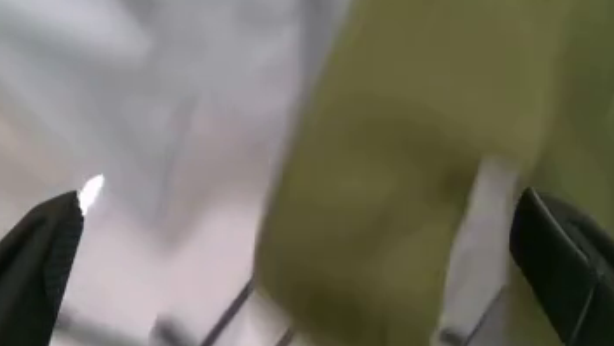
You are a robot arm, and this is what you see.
> farther from camera: the spot at pixel (229, 325) or the spot at pixel (266, 63)?
It would be the spot at pixel (229, 325).
> Quick one: the spot at pixel (306, 6) or the spot at pixel (260, 79), which is farther out from the camera?
That would be the spot at pixel (260, 79).
> Say the depth of the spot at pixel (46, 39).
663 mm.
> Between the spot at pixel (46, 39) and the spot at pixel (260, 79), how far is it?
The distance is about 265 mm.
> Tell me the distance between the spot at pixel (306, 6) and the spot at pixel (117, 55).
~234 mm
> Camera-to-spot at pixel (112, 285) range?
Roughly 1340 mm.
> Work out how far the spot at pixel (117, 55) is from the camera's viewpoint.
It's 681 mm away.
> The spot at pixel (112, 285) and the spot at pixel (229, 325): distance?
Somewhere around 349 mm.
